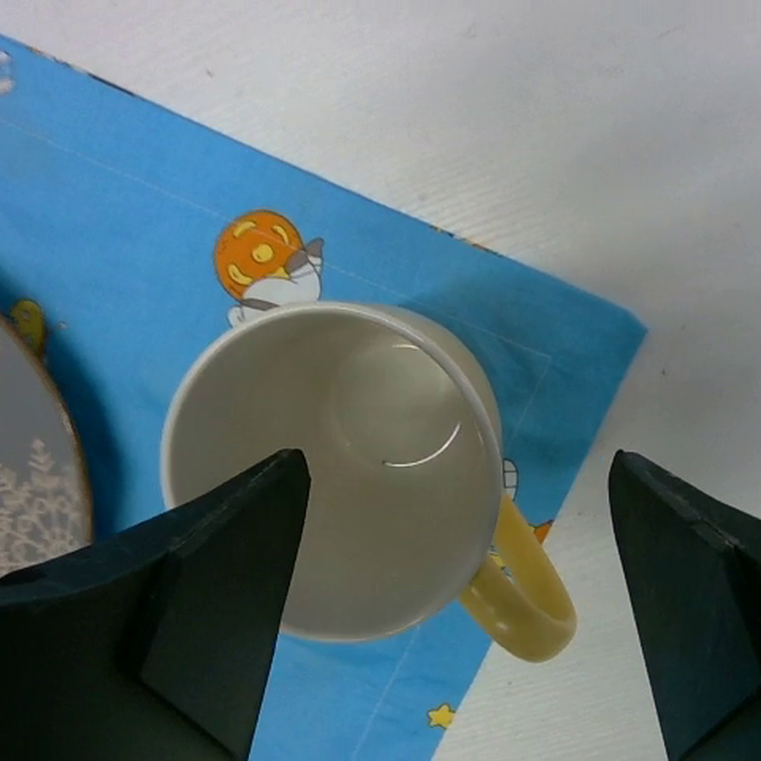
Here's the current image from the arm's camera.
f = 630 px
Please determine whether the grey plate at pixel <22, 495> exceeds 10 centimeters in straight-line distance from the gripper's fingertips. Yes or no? Yes.
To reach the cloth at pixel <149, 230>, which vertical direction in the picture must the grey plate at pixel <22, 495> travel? up
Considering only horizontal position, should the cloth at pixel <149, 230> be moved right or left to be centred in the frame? right
